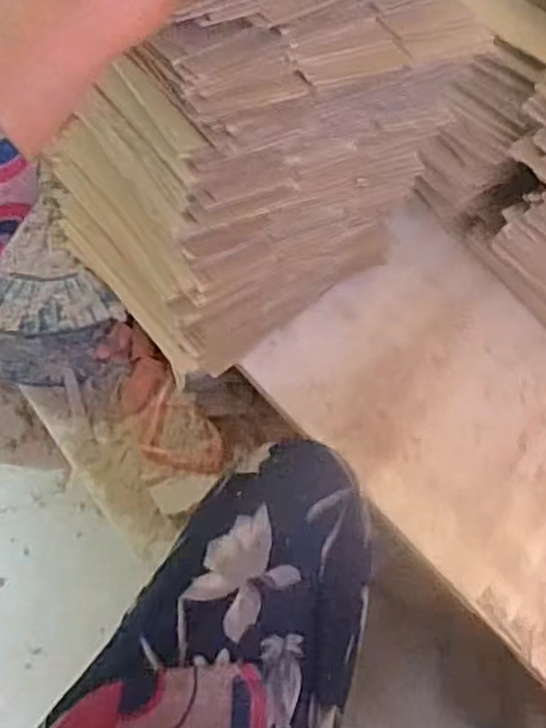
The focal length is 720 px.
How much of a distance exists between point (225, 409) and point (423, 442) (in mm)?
197

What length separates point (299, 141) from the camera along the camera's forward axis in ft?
1.545

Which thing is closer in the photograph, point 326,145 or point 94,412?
point 326,145

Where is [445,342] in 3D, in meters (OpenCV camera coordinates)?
(0.164, -0.021, 0.688)

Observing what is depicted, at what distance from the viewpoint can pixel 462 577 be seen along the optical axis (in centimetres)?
57.5

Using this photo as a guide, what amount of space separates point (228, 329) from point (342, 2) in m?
0.288

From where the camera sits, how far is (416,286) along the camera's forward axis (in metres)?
0.719

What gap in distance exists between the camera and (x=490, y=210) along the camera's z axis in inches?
27.09

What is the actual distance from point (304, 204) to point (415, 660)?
572 mm

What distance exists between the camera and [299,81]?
1.404ft

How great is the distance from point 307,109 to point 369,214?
0.190m

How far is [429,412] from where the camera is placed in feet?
2.116

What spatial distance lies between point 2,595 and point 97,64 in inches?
29.03

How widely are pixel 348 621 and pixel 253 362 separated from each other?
0.232 m

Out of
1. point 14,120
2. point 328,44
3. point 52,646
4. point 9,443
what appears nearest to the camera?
point 14,120

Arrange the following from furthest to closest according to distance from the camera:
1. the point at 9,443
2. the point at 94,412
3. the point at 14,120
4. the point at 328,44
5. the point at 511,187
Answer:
the point at 9,443 > the point at 94,412 > the point at 511,187 > the point at 328,44 > the point at 14,120

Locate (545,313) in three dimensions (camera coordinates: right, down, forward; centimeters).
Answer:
(26.0, -4.8, 68.7)

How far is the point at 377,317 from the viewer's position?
69.0 cm

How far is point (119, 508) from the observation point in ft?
2.271

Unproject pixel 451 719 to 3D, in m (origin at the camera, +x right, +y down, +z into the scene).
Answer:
(0.197, 0.388, 0.831)

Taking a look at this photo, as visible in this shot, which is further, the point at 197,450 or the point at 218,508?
the point at 197,450

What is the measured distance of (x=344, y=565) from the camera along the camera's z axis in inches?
21.34

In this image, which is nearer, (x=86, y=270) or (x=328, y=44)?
(x=328, y=44)
